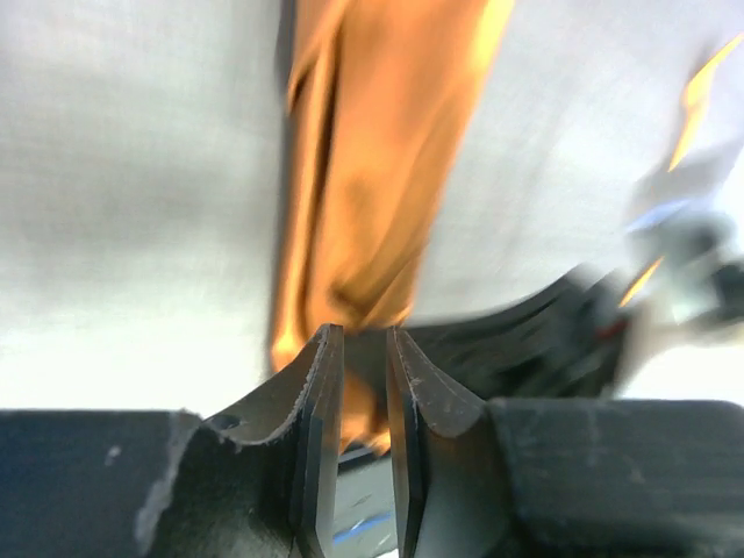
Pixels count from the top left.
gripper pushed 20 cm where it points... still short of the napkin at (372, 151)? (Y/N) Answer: N
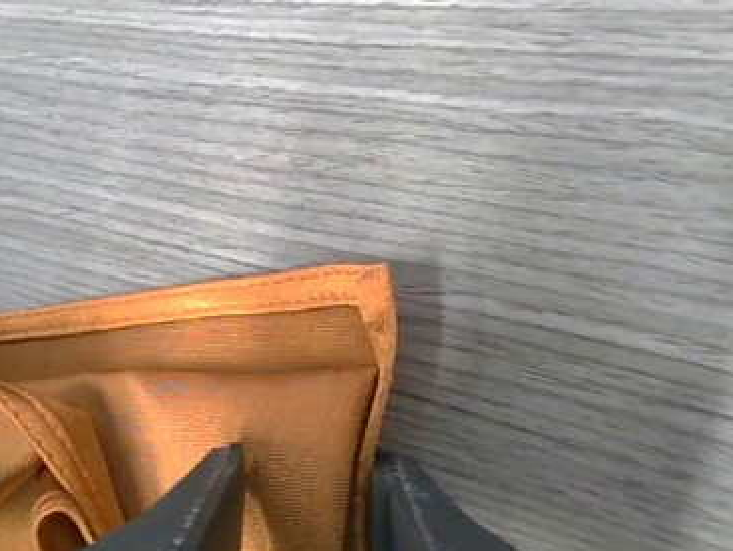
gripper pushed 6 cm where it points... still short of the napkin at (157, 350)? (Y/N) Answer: N
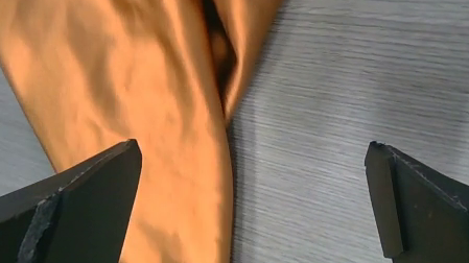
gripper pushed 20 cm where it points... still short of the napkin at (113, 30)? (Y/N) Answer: N
